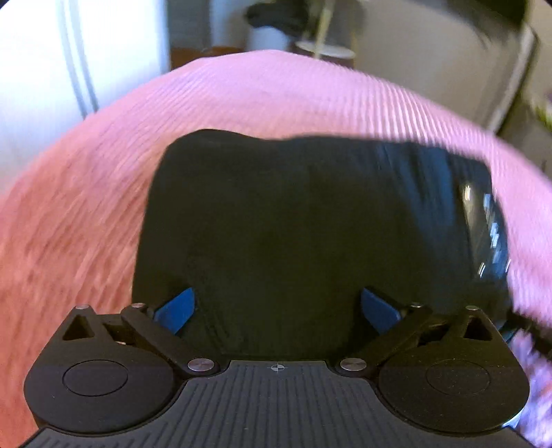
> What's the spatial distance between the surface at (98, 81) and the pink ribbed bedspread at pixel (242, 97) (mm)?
1166 mm
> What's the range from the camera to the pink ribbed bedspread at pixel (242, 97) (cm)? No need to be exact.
34 cm
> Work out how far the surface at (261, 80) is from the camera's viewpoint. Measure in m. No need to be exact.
0.37 m
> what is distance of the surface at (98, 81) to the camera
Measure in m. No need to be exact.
0.91 m
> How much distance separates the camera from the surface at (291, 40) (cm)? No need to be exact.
155 cm
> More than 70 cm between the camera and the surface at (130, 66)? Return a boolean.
true
